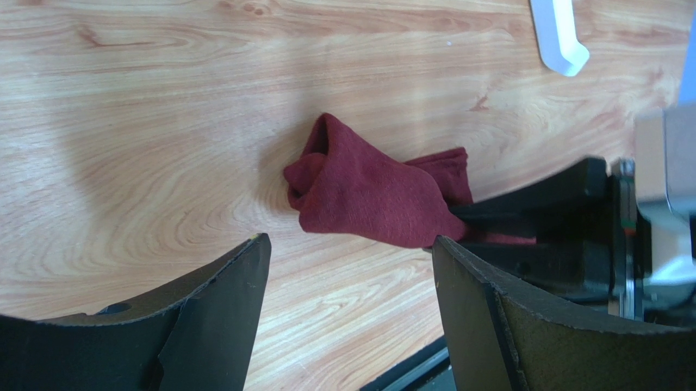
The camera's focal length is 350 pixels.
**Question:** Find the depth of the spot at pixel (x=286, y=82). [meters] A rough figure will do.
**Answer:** 0.20 m.

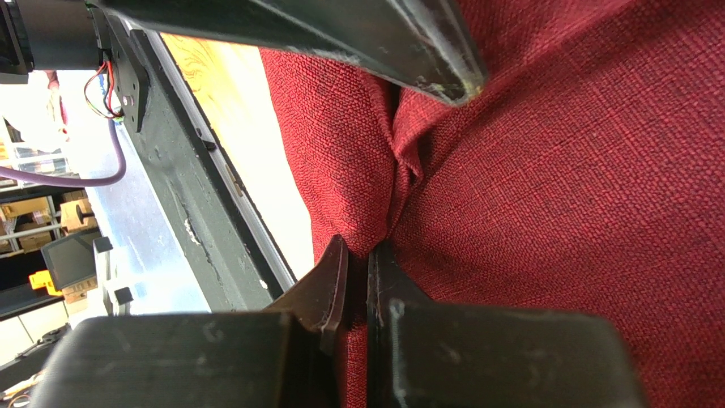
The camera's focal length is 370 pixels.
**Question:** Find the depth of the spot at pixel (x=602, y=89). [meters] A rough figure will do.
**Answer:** 0.08 m.

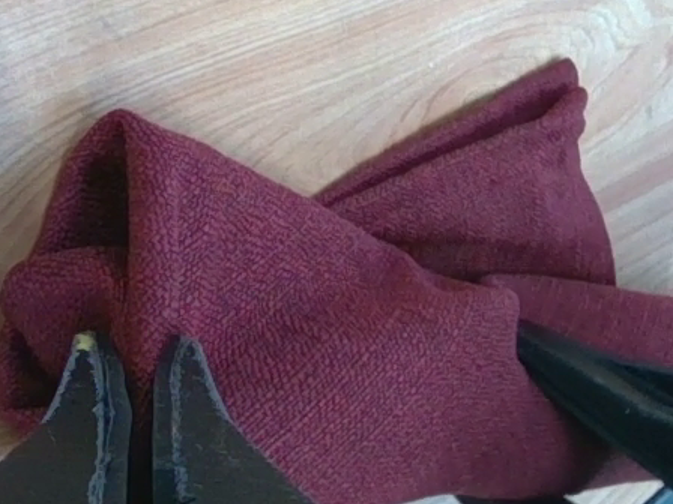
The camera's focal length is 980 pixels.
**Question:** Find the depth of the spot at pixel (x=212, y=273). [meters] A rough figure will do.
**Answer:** 0.16 m.

